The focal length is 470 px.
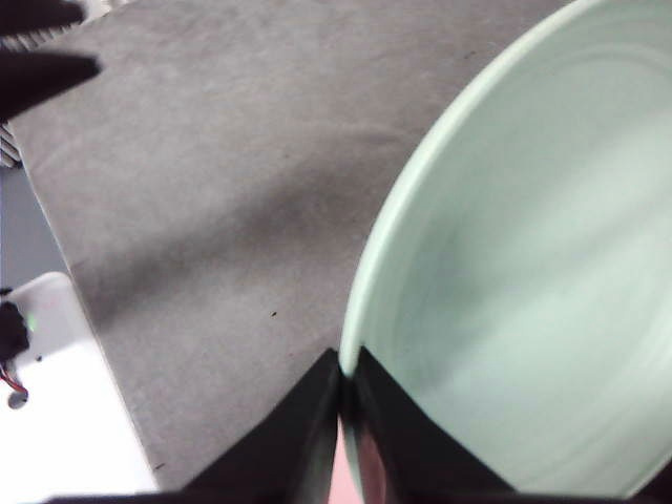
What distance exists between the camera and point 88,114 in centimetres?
56.8

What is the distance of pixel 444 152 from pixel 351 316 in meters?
0.040

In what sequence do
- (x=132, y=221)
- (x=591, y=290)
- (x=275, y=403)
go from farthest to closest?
1. (x=132, y=221)
2. (x=275, y=403)
3. (x=591, y=290)

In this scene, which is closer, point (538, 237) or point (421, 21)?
point (538, 237)

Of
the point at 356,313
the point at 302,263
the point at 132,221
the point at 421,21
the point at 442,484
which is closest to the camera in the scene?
the point at 442,484

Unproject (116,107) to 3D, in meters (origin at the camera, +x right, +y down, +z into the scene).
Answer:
(-0.273, -0.171, 0.569)

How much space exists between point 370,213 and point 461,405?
0.336 m

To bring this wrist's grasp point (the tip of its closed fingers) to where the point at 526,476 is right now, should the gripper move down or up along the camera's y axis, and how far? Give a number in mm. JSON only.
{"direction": "down", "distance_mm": 53}

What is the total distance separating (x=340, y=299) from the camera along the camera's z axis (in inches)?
17.74

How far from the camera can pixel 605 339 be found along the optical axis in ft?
0.590

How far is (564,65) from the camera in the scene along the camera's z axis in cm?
12.2

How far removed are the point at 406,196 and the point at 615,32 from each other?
0.075 meters

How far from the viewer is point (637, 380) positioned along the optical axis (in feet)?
0.616

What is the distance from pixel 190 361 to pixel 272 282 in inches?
4.09

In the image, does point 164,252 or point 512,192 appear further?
point 164,252

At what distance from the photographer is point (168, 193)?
0.515 meters

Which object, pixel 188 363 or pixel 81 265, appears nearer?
pixel 188 363

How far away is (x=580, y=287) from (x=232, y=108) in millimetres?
476

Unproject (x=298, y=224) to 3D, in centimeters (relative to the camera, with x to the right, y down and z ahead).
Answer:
(-4.7, -2.7, 48.7)

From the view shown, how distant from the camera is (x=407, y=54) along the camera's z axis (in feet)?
1.851

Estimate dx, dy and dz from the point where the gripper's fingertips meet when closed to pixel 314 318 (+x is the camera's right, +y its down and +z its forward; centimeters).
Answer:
(-2.9, 3.5, 32.3)

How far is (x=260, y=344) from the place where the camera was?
44.0 cm

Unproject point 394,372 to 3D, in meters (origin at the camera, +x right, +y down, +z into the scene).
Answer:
(0.015, 0.036, 0.141)

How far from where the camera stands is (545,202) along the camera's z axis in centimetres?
14.6

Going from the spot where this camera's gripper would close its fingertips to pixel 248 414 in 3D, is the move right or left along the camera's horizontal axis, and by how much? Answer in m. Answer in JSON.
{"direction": "left", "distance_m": 0.085}

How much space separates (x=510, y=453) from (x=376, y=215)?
1.084 feet

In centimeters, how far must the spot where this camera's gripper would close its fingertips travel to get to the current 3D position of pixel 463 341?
5.0
